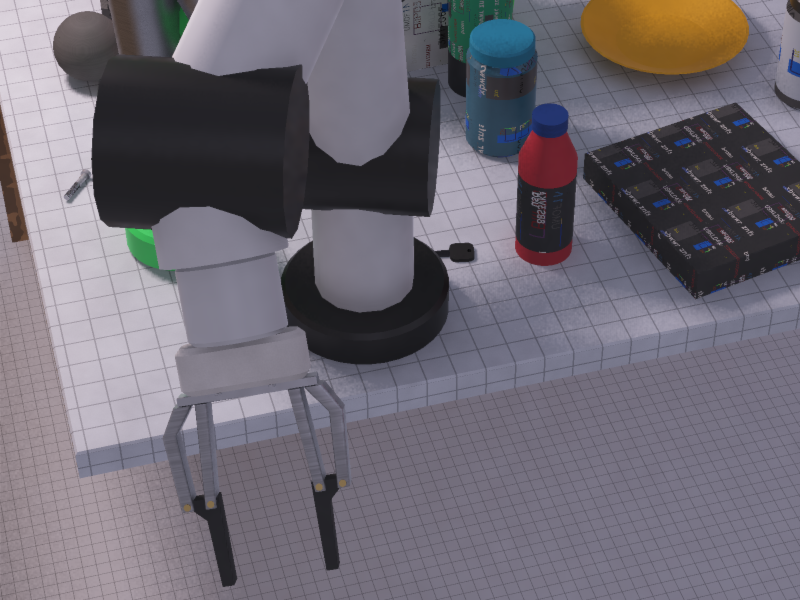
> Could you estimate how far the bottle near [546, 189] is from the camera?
approx. 1.6 meters
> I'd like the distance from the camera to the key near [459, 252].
approx. 1.7 meters
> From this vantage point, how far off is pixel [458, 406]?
approx. 2.5 meters
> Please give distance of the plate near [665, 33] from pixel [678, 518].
approx. 0.7 meters
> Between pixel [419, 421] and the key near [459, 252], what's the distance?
approx. 0.8 meters
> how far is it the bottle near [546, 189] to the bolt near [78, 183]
approx. 0.4 meters
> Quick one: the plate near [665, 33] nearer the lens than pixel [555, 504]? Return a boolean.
true
